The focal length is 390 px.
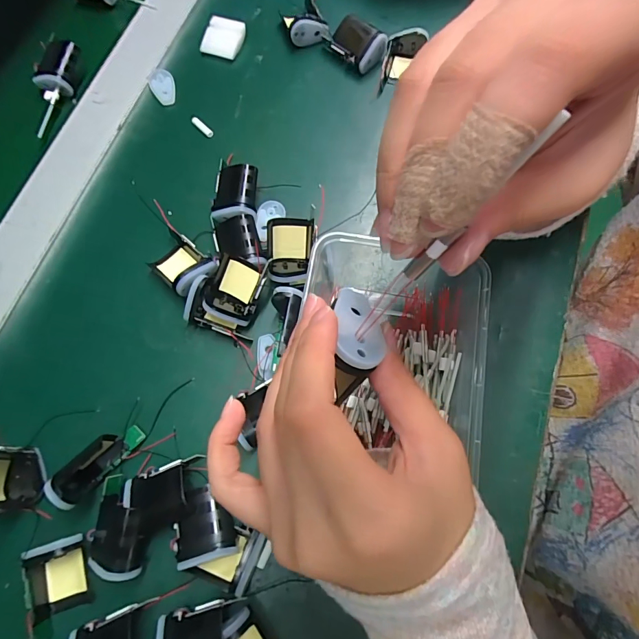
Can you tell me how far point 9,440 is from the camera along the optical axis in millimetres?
272

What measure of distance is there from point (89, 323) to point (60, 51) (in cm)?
25.4

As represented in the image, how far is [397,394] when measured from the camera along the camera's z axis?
145 mm

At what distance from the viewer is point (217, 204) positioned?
30.7 cm

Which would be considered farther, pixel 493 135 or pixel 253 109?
pixel 253 109

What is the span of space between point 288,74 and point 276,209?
0.483 ft

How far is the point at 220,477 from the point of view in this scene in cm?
15.1

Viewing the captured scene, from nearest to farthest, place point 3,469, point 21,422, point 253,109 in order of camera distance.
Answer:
point 3,469 → point 21,422 → point 253,109

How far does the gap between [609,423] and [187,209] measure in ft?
1.09

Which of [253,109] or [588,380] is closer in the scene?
[588,380]

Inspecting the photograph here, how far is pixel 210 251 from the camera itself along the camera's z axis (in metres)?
0.31

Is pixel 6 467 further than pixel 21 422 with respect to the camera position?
No

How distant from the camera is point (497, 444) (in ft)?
0.86

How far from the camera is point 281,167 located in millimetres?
331

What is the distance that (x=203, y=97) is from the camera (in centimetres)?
35.3

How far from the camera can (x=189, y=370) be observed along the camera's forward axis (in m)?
0.28

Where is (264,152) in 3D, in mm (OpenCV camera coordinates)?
(-48, -145, 337)

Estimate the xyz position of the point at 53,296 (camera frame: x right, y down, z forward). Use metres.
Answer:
(-0.204, -0.018, 0.299)

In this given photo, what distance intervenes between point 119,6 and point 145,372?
382mm

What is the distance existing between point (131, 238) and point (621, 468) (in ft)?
1.19

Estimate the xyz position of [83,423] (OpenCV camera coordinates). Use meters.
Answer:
(-0.166, 0.073, 0.273)

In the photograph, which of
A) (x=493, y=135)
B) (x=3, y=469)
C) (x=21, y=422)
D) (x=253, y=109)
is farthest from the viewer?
(x=253, y=109)

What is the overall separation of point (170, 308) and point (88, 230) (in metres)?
0.10
